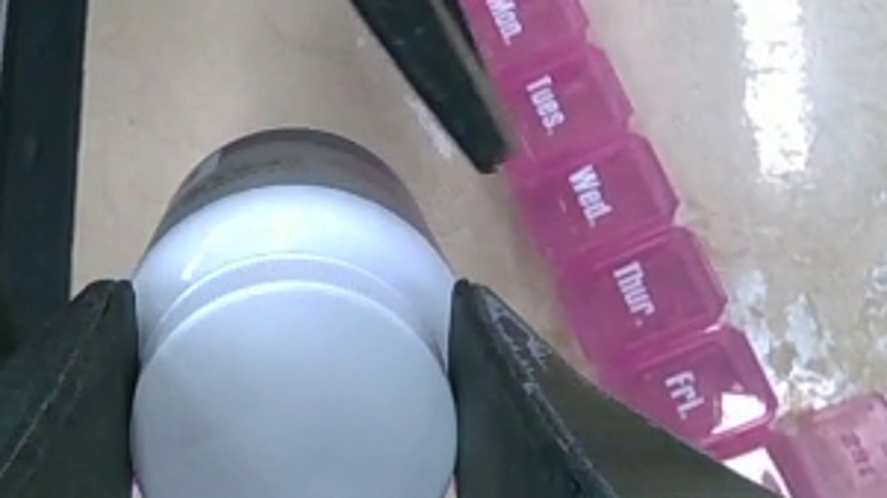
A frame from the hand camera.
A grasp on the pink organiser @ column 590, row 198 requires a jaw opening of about 0.03 m.
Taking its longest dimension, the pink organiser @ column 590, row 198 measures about 0.04 m.
